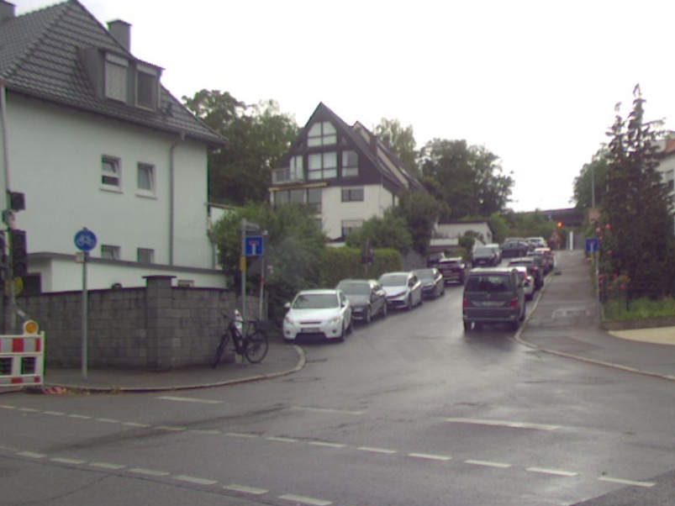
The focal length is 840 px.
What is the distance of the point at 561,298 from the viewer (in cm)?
3834

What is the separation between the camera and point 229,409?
506 inches

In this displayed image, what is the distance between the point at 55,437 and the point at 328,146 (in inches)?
2409

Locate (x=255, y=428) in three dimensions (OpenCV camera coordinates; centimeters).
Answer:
(-98, 209, 1036)

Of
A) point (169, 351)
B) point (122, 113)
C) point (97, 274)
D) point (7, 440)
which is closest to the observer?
point (7, 440)

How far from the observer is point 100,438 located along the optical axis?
10466 millimetres

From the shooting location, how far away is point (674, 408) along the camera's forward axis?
10273mm

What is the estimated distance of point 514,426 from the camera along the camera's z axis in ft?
31.5

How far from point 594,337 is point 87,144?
1709 cm

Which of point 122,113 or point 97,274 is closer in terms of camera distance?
point 97,274

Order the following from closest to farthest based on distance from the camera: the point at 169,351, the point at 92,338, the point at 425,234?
the point at 169,351
the point at 92,338
the point at 425,234

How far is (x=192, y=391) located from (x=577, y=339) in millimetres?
12668

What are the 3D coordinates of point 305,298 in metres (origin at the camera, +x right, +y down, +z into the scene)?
(-0.92, 1.39, 26.18)

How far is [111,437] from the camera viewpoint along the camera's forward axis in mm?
10378

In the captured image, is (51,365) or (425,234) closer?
(51,365)

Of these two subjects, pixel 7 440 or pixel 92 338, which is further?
pixel 92 338

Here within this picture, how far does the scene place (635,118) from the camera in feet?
104

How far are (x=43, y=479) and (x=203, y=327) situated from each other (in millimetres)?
10641

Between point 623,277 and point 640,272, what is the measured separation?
1191 millimetres

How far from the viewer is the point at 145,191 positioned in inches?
1190

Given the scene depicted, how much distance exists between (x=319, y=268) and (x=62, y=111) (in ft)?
32.0

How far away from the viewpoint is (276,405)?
1293cm

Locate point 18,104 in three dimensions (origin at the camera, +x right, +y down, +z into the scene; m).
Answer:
(-9.30, -4.21, 26.43)
